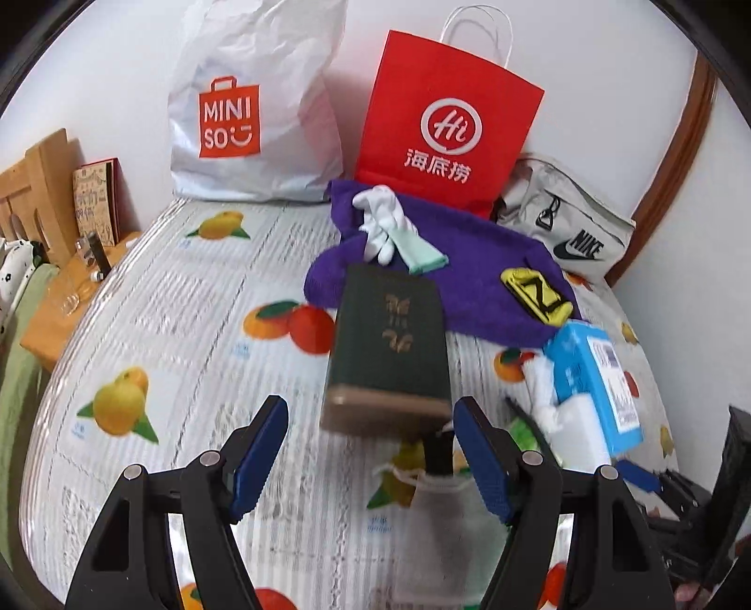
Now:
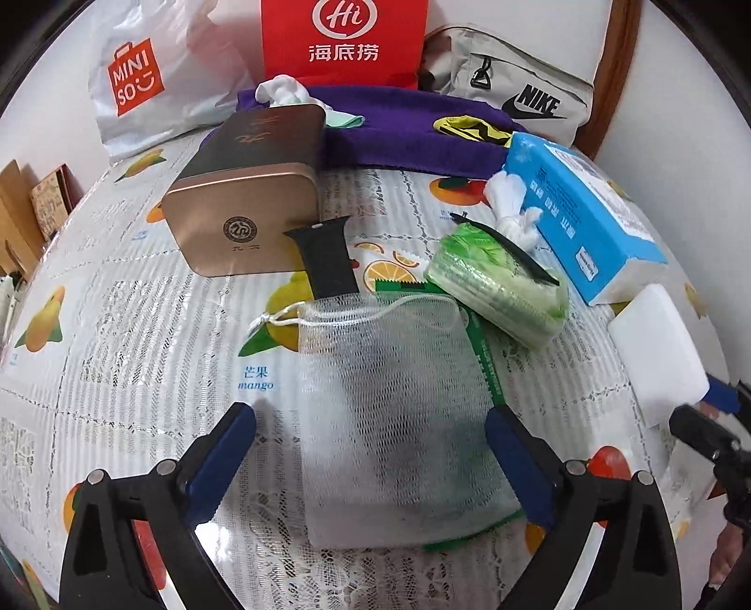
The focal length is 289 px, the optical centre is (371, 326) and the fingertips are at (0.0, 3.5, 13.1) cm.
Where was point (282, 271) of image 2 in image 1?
[392, 440]
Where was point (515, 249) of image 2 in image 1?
[541, 440]
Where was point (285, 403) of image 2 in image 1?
[398, 544]
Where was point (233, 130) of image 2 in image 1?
[366, 305]
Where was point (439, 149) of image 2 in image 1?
[508, 330]
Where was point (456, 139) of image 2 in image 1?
[521, 313]
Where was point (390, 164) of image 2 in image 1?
[469, 334]
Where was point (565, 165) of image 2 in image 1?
[596, 362]
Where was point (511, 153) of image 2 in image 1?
[559, 337]
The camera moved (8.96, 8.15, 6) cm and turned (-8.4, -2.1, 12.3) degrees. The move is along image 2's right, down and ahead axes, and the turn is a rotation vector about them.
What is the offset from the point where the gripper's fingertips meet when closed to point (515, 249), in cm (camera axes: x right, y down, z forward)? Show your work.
Match in image 1: (541, 440)
Lens distortion: too large to triangulate
Depth by eye ~ 15.1 cm
Right of the camera ~ 8.5 cm
Down from the camera ~ -4.5 cm
From the fingertips = (right, down, depth) - fingertips = (8.5, -4.5, 15.1) - (0.0, 3.5, 13.1) = (8.5, -8.0, 2.0) cm
Between the fingers? no
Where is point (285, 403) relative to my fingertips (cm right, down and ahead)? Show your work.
Match in image 1: (398, 544)
Lens distortion: too large to triangulate
Depth by eye ~ 11.7 cm
Right of the camera ~ -3.7 cm
Down from the camera ~ 3.3 cm
From the fingertips = (right, down, depth) - fingertips = (-3.7, 3.3, 11.7) - (0.0, 3.5, 13.1) = (-3.7, -0.2, -1.4) cm
Between the fingers? maybe
